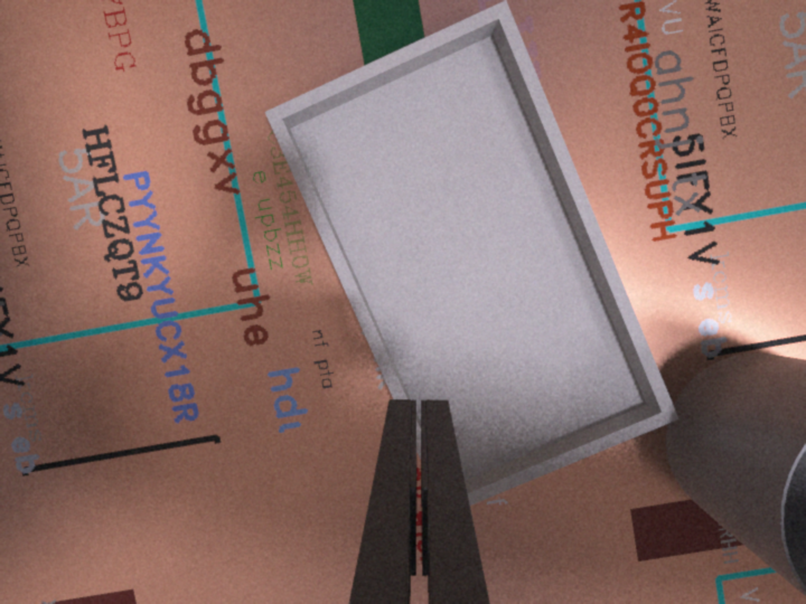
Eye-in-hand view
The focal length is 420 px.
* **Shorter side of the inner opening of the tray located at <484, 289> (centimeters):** 11.2
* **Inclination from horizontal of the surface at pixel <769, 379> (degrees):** 88
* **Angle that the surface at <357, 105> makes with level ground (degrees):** 1
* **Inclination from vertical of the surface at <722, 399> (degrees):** 2
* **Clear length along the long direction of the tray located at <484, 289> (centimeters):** 20.5
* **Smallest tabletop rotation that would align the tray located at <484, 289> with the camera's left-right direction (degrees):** 66
